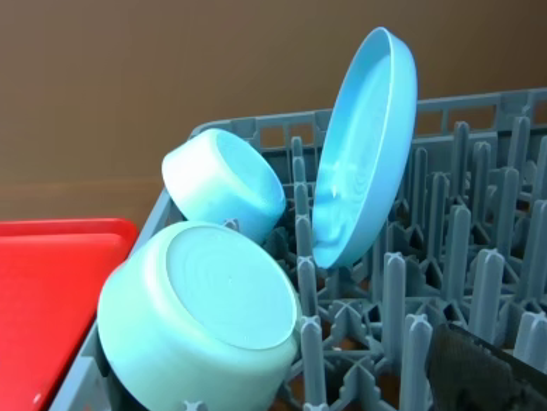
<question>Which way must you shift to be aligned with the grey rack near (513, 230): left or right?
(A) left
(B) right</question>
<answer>B</answer>
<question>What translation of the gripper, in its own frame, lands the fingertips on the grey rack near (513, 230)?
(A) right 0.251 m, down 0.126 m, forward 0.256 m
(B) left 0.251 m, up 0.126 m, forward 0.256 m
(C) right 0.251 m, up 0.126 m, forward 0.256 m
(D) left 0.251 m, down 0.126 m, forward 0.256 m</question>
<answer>A</answer>
